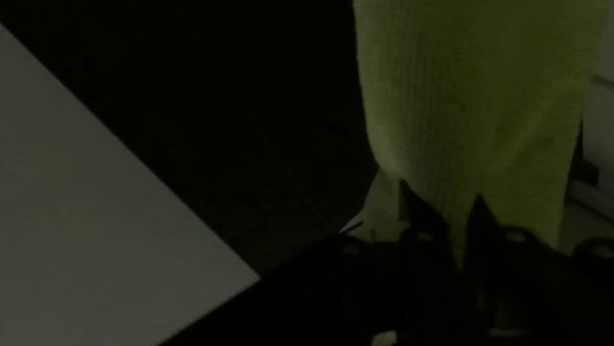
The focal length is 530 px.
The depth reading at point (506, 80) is 0.147 metres.
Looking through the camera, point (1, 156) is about 0.267 metres away.
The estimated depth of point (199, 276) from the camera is 0.387 metres.
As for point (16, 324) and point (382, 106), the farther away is point (16, 324).
